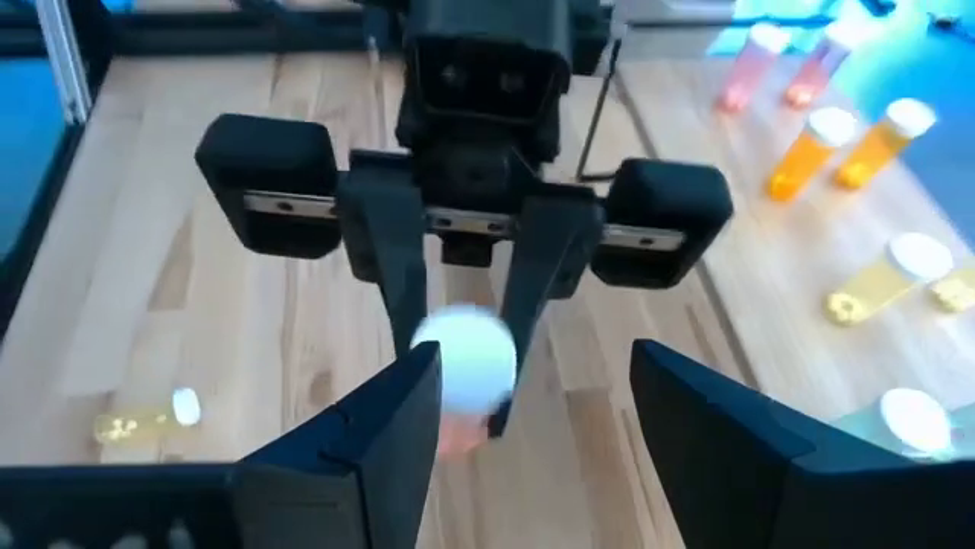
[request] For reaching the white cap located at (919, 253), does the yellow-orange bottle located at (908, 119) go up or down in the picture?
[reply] down
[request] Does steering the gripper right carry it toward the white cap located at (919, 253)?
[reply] Yes.
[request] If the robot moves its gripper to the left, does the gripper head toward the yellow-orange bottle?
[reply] No.
